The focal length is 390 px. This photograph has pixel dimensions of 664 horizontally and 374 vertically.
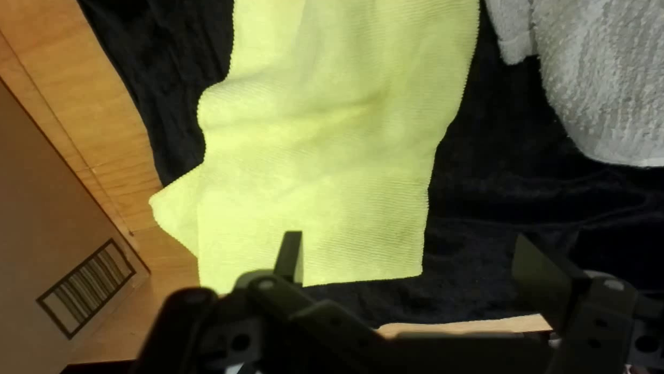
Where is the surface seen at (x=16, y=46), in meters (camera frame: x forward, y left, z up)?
(0.279, 0.220, 0.099)

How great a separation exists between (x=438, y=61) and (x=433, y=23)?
2.0 centimetres

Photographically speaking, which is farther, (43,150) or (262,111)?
(43,150)

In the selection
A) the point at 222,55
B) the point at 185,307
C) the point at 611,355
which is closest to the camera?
the point at 611,355

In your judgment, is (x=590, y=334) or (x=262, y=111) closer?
(x=590, y=334)

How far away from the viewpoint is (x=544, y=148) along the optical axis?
22.7cm

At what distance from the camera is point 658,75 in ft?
0.541

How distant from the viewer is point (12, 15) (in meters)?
0.270

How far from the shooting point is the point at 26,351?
0.252 m

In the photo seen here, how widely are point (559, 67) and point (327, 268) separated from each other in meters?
0.170

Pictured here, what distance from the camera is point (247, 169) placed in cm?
25.0

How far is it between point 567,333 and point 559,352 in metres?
0.011

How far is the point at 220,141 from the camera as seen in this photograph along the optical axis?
0.247 m

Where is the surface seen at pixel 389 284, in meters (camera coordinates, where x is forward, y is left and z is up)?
(0.294, -0.043, -0.073)

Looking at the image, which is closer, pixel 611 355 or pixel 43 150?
pixel 611 355

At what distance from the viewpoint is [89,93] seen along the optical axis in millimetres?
283

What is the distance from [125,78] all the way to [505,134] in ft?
0.805

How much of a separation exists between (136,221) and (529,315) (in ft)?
1.034

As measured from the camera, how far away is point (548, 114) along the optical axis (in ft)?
0.712

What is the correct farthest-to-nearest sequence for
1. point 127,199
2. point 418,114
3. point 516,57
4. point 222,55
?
point 127,199 → point 222,55 → point 418,114 → point 516,57

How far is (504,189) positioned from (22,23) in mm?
337

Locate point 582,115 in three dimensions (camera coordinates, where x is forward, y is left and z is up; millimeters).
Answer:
(179, -114, 33)

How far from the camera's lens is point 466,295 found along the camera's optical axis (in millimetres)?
283
